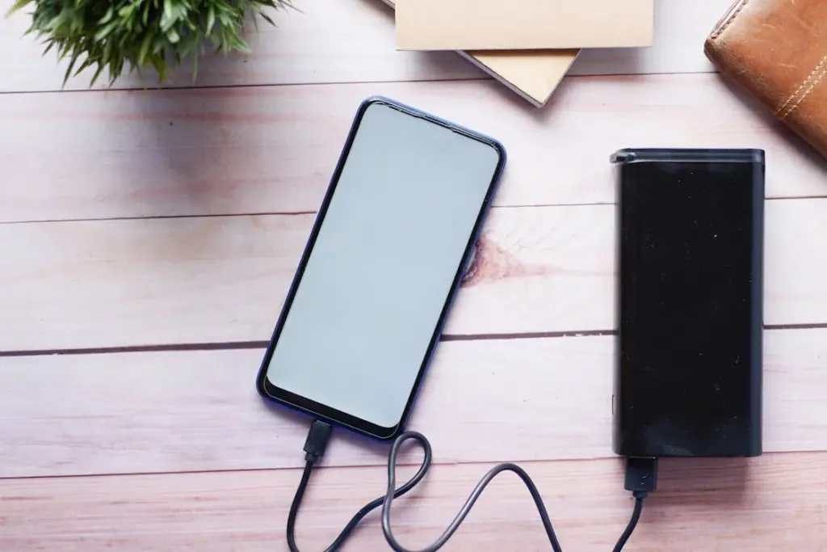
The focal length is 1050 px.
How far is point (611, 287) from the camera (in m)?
0.532
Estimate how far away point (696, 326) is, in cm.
50.8
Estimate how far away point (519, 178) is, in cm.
53.2
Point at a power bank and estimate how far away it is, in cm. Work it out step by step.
Position in the image: (689, 303)
Opposite edges: (686, 454), (691, 151)
Size in pixels = √((691 − 686)² + (454 − 151)²) = 303 px
Actual size ≈ 14.6 cm
Depth = focal length × actual size / size in pixels = 1050 × 14.6 / 303 = 50.6 cm
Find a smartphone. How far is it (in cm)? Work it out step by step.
Position in the image: (381, 268)
Opposite edges: (324, 419), (438, 119)
Size in pixels = √((438 − 324)² + (419 − 119)²) = 321 px
Actual size ≈ 16.0 cm
Depth = focal length × actual size / size in pixels = 1050 × 16.0 / 321 = 52.3 cm
